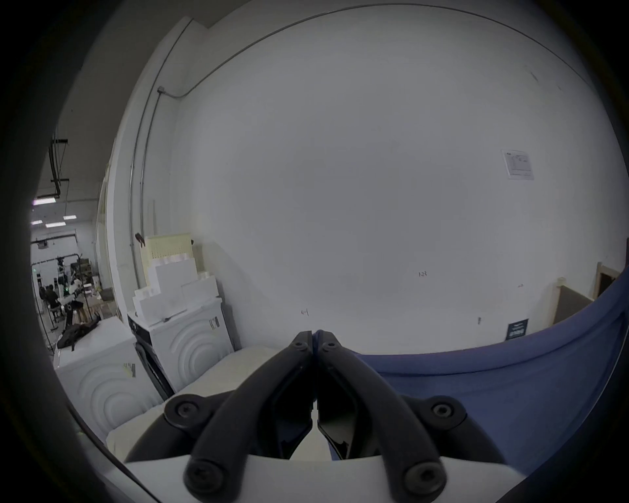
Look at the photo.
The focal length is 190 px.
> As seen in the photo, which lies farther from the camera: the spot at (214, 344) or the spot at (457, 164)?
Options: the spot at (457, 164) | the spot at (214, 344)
the spot at (214, 344)
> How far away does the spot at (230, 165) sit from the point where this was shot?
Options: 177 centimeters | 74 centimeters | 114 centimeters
114 centimeters
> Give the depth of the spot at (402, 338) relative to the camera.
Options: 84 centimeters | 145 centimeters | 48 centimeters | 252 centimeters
84 centimeters
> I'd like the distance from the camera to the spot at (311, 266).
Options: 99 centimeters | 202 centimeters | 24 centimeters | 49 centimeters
99 centimeters
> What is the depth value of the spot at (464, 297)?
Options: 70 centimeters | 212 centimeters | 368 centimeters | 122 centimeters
70 centimeters
